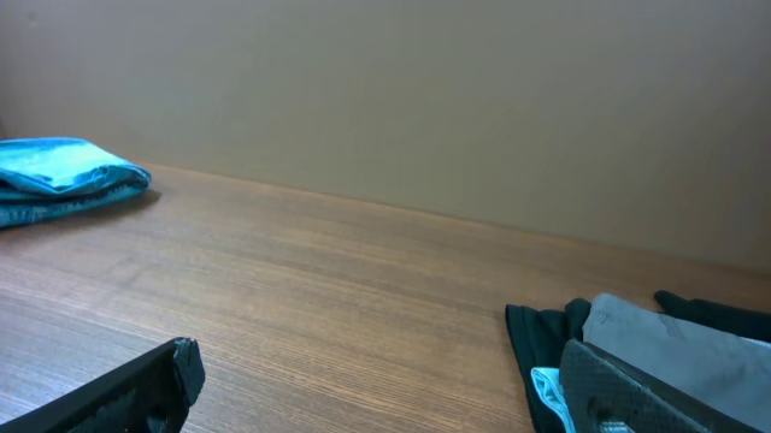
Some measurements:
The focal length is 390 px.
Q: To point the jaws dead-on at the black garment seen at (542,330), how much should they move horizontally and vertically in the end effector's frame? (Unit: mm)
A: right: 153, then down: 184
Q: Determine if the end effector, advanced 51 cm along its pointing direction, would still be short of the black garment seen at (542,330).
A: No.
